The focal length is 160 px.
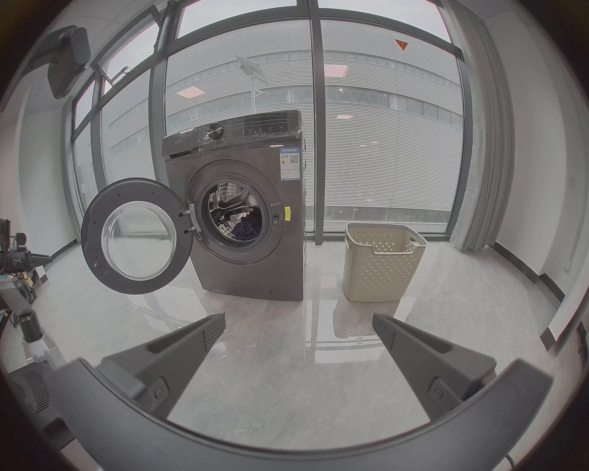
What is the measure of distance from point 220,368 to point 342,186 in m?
1.35

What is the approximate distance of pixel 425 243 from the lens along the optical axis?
61.4 cm

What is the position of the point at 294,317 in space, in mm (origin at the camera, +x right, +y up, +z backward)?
(0, -391, -704)

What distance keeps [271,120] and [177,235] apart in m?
0.57

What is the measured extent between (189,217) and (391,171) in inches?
56.07

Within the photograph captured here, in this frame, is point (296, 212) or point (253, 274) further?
point (253, 274)

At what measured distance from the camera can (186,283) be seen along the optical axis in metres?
0.90

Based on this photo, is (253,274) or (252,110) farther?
(252,110)

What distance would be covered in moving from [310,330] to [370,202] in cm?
110.7

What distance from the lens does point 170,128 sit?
3.598ft

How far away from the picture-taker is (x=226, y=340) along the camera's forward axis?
1.920 feet

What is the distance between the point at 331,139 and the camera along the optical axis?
3.476 ft

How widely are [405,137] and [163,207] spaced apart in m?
1.63

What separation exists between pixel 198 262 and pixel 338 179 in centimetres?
111.4

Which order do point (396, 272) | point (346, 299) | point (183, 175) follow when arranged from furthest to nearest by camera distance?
1. point (346, 299)
2. point (396, 272)
3. point (183, 175)

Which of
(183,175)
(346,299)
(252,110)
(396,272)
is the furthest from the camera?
(252,110)

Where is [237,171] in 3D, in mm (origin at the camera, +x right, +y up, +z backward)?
(-208, 230, -537)

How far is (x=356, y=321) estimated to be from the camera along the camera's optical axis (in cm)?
66.2

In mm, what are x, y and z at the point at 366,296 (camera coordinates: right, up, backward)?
(359, -312, -734)

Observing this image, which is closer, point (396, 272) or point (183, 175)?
point (183, 175)

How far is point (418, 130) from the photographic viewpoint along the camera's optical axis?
37.59 inches

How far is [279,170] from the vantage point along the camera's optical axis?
51.5 cm

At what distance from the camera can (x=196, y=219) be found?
0.64 m
